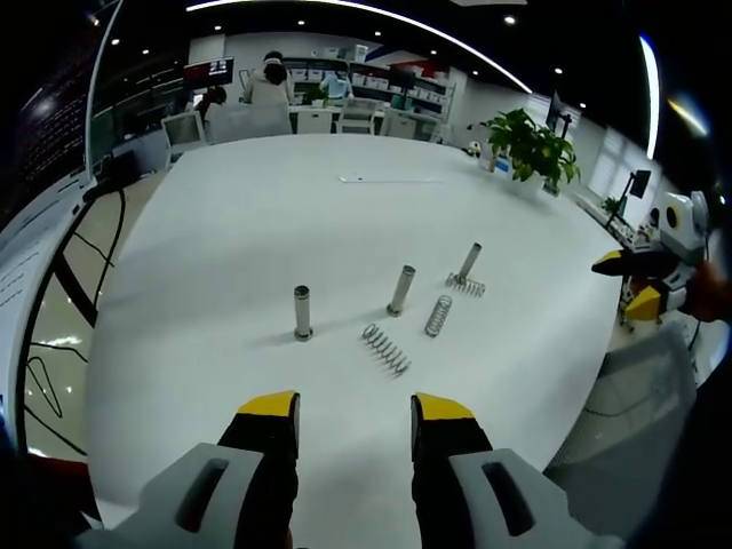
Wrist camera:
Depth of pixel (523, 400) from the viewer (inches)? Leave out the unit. 7
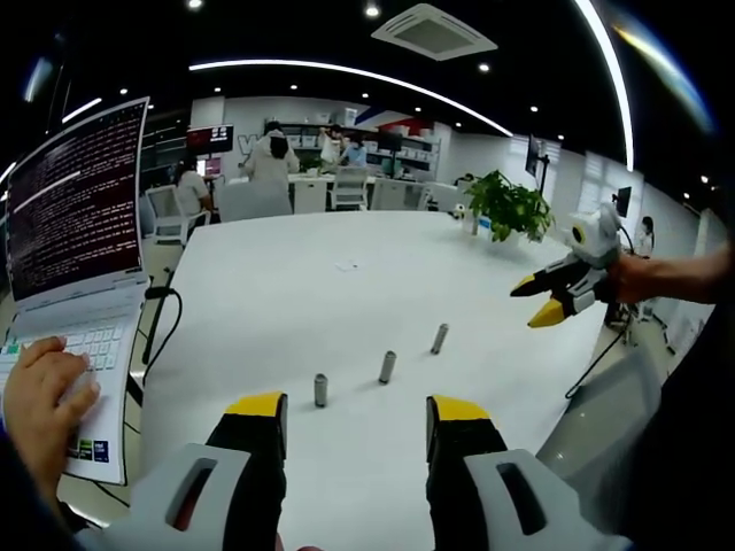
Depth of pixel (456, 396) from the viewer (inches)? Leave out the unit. 12
